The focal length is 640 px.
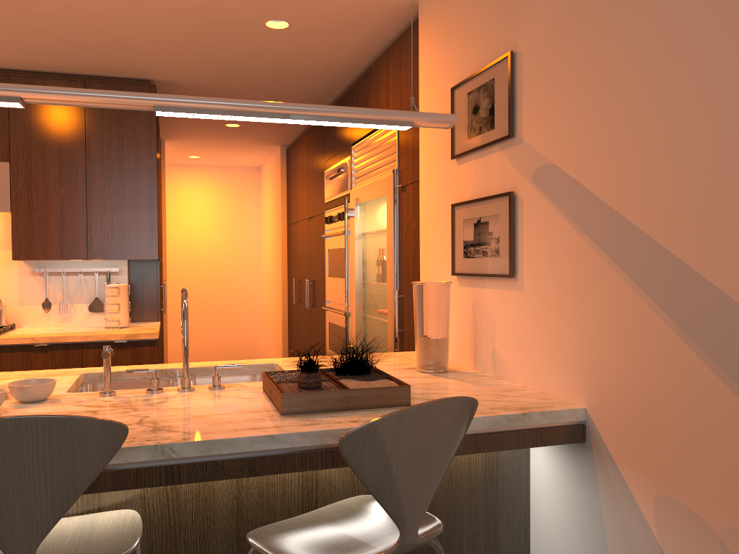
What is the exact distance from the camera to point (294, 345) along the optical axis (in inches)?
255

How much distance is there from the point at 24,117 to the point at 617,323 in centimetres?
388

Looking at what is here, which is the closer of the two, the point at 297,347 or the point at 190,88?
the point at 190,88

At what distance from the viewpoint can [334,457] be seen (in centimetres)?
164

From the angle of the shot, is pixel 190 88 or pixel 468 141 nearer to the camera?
pixel 468 141

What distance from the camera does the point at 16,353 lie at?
378 centimetres

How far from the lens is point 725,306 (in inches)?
54.6

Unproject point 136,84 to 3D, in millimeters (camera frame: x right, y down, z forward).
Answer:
(-1559, -1284, 4274)

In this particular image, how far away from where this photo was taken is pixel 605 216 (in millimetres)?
1768

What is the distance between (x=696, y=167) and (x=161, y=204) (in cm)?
533

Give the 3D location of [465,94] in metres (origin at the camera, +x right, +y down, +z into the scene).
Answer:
(0.38, -0.73, 2.56)

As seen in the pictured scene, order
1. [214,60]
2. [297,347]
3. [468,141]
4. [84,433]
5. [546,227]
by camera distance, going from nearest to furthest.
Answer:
[84,433] < [546,227] < [468,141] < [214,60] < [297,347]

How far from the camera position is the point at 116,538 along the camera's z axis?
156 cm

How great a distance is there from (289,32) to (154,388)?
7.16ft

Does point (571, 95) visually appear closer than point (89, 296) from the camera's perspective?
Yes

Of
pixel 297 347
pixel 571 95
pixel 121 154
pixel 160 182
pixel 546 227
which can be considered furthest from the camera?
pixel 297 347

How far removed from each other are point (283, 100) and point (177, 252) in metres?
3.74

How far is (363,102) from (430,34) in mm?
1197

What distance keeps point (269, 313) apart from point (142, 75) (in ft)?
12.8

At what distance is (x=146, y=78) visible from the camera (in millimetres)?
4316

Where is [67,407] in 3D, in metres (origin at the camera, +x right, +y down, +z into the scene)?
(-0.90, 0.39, 1.91)

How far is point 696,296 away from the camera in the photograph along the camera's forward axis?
4.80 ft

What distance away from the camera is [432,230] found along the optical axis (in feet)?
9.62
